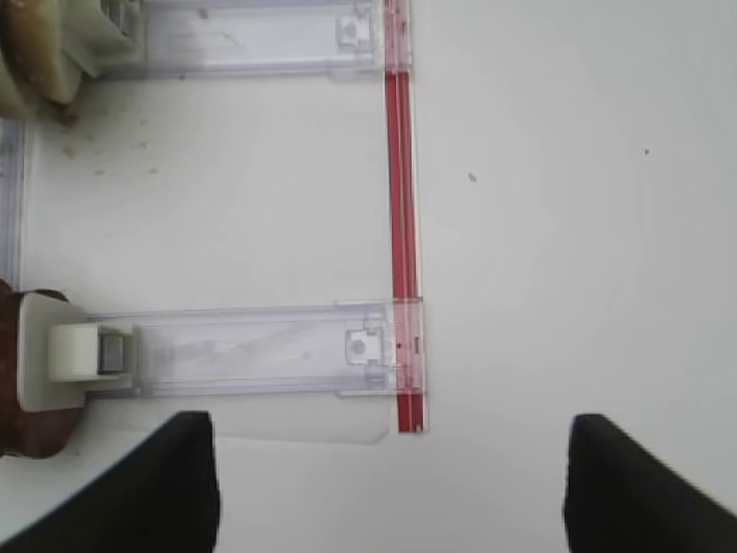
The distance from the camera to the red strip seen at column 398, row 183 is 11.5 inches.
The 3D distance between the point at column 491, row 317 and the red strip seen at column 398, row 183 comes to 2.7 inches.
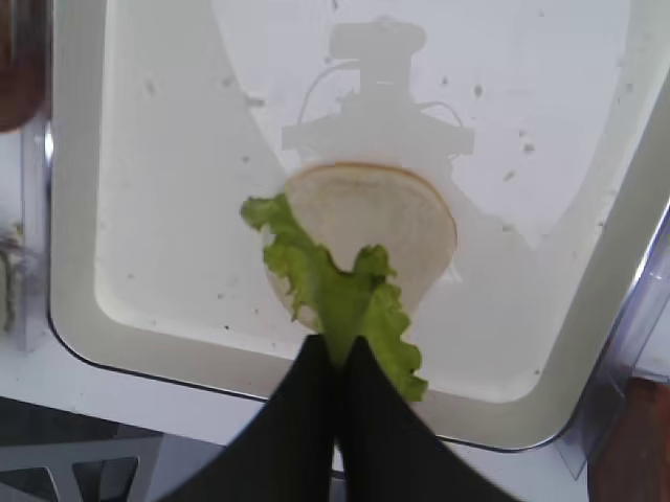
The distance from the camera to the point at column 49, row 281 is 9.7 inches.
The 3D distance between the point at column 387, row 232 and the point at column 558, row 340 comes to 4.1 inches.
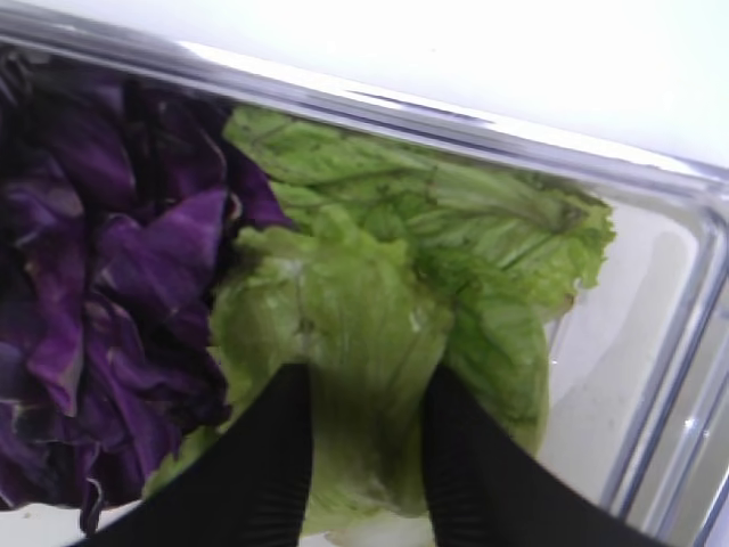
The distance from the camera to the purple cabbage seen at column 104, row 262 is 5.3 inches.
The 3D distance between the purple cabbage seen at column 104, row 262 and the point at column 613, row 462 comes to 5.8 inches.
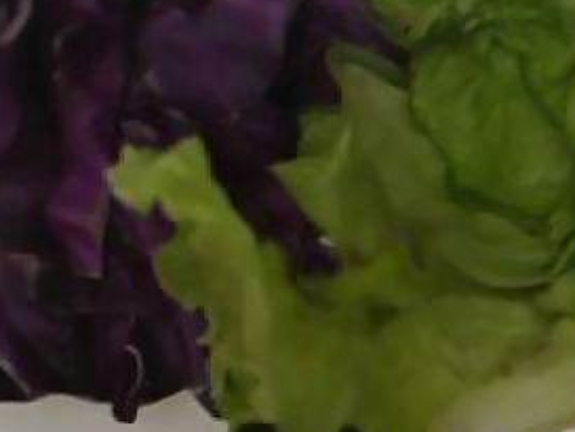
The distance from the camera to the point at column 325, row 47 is 7.9 inches.
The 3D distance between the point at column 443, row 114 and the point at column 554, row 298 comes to 1.7 inches.
